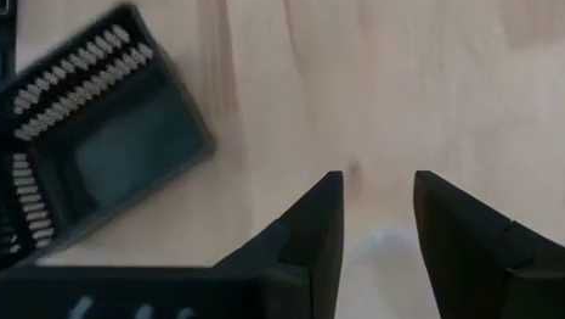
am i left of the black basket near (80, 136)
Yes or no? No
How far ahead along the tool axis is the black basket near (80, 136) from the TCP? It's 170mm.
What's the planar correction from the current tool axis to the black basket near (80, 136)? Move the gripper 203mm to the left and 59mm down.
